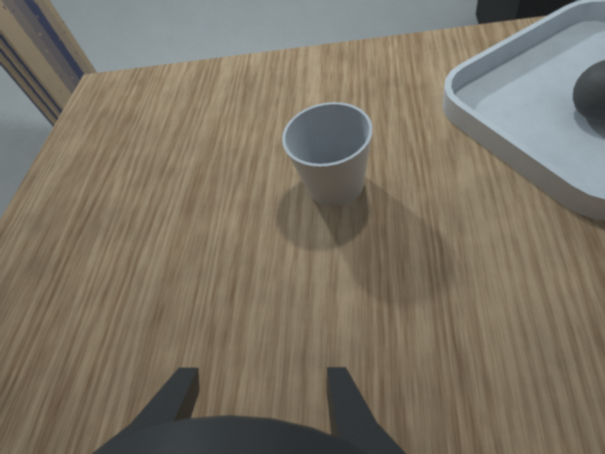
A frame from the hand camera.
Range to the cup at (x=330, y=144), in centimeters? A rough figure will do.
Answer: 48 centimeters
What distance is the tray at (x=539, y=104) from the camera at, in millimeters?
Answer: 498 millimeters
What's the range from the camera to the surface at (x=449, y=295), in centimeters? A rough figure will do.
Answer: 39 centimeters
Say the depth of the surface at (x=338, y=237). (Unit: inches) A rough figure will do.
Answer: 18 inches
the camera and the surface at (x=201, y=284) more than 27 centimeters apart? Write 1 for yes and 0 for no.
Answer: 1
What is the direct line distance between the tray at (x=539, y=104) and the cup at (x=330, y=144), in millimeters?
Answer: 247 millimeters
